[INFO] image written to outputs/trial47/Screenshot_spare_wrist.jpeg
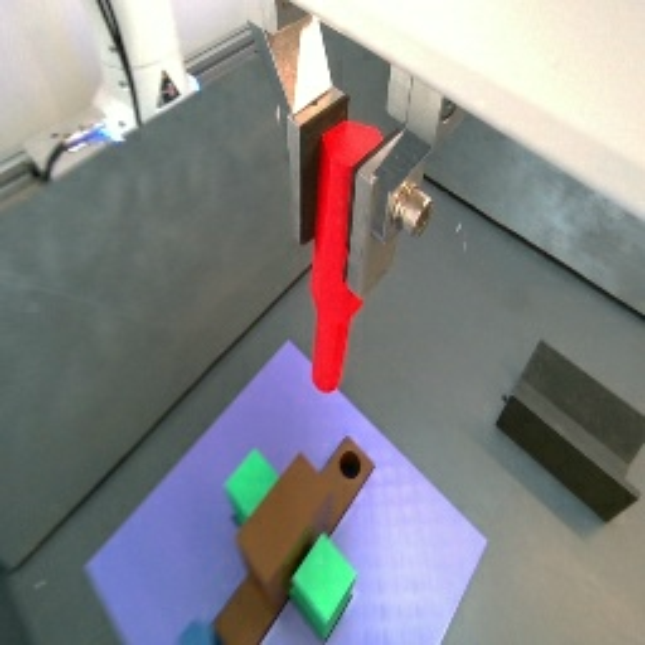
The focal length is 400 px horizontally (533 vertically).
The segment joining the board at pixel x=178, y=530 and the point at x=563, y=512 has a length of 36.3 centimeters.
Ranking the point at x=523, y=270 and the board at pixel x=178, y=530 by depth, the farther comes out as the point at x=523, y=270.
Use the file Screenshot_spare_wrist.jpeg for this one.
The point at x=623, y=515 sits 38.3 centimeters from the camera.
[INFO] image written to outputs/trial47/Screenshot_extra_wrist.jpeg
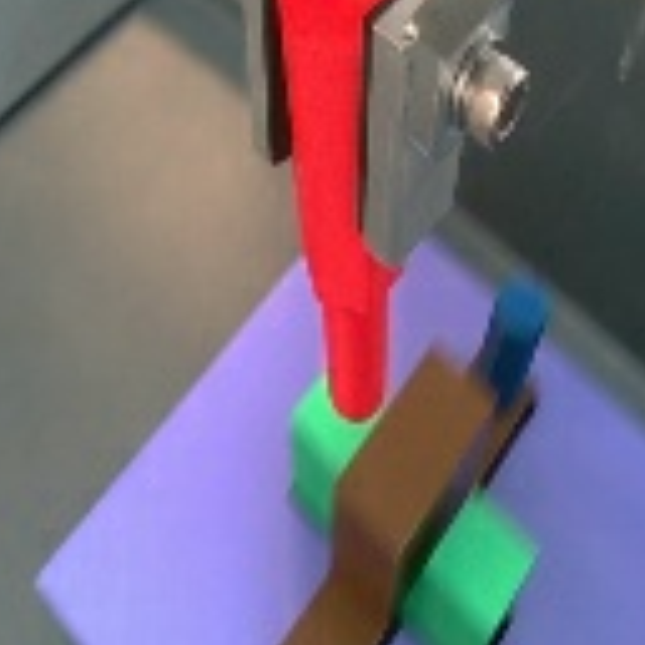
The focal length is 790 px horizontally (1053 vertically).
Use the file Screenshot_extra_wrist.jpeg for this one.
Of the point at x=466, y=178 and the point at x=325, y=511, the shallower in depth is the point at x=325, y=511.
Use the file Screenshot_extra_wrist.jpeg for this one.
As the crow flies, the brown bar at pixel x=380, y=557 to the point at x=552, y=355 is 15.6 centimeters.
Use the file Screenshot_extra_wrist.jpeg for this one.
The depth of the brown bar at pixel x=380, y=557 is 28.2 centimeters.
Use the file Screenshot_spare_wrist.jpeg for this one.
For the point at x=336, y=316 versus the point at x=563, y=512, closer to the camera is the point at x=336, y=316.
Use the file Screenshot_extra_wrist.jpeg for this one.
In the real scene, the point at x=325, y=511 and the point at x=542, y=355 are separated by 13.1 centimeters, point to point.
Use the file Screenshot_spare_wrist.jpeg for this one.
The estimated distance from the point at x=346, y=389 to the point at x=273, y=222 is 18.5 centimeters.
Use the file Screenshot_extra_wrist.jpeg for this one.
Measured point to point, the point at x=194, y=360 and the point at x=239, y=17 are 21.1 centimeters apart.
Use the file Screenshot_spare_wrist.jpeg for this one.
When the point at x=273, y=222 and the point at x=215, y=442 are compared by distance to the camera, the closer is the point at x=215, y=442.
